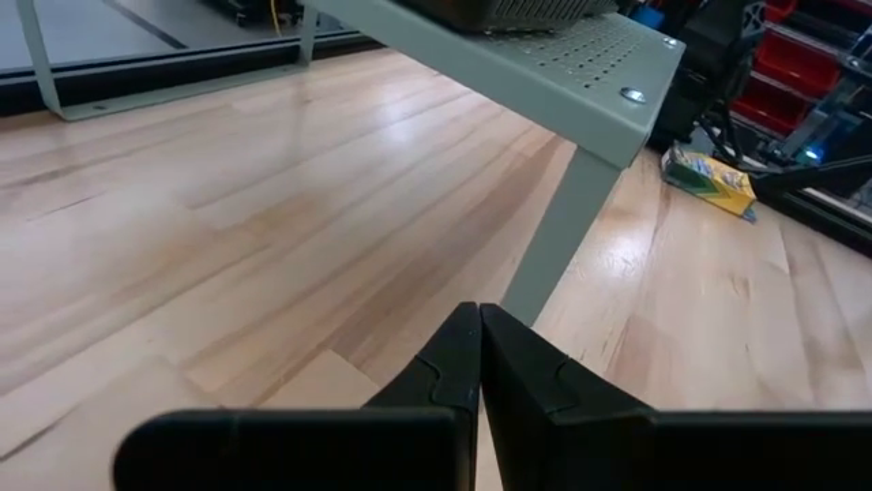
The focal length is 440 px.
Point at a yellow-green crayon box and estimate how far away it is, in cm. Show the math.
Location: (698, 172)
Opposite edges: (664, 158), (754, 200)
Span in pixels = sqrt((754 - 664)^2 + (200 - 158)^2) = 99 px
Real span ≈ 10.8 cm
Distance from the camera = focal length * real span / span in pixels = 440 * 10.8 / 99 = 48.0 cm
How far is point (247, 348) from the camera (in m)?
0.203
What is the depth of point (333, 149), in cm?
35.4
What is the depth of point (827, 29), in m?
3.132
